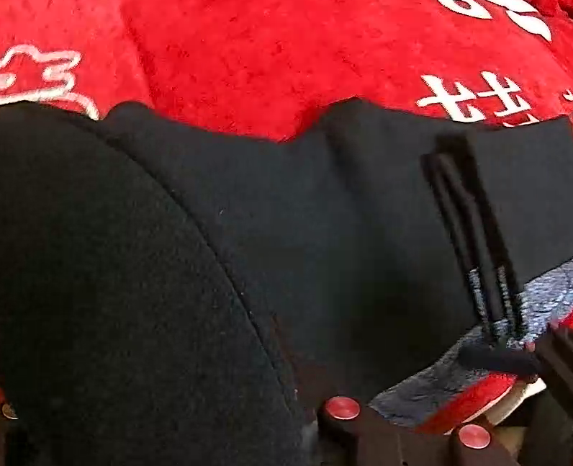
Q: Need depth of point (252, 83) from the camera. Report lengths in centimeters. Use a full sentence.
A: From where the picture was taken, point (252, 83) is about 33.7 cm away.
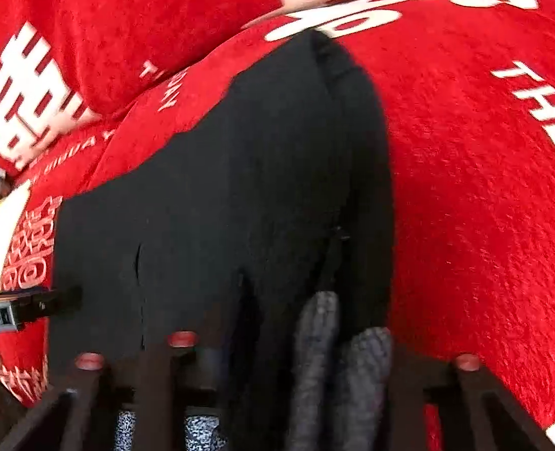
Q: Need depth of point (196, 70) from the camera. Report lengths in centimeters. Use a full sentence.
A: From where the picture was taken, point (196, 70) is about 41.2 cm away.
